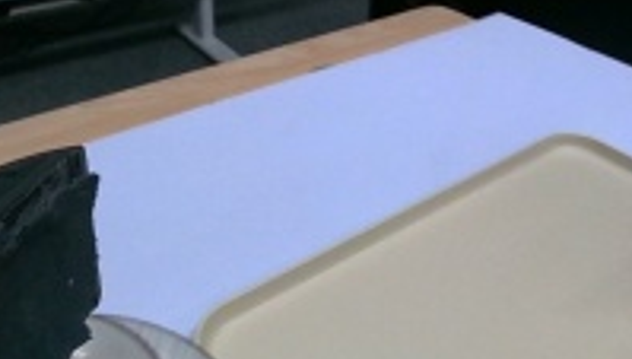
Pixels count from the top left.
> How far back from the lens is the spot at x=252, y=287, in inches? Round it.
~16 inches.
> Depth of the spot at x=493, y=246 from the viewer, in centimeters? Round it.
~46 centimeters.
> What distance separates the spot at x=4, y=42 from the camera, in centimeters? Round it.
~210 centimeters.
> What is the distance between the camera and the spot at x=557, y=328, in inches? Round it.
~16 inches.
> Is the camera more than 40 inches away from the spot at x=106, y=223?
Nope.
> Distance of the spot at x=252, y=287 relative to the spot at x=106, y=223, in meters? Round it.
~0.13 meters.
